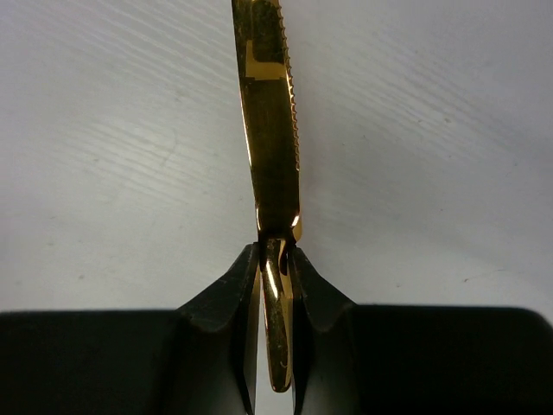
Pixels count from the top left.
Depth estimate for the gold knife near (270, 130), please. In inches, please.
Around 4.9 in.
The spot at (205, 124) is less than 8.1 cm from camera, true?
no
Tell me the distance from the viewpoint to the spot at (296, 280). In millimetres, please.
Around 101 mm.
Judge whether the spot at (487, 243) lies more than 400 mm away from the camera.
no
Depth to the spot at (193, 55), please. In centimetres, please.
Its depth is about 13.9 cm.
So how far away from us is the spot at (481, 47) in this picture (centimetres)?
Maybe 13.4 cm.
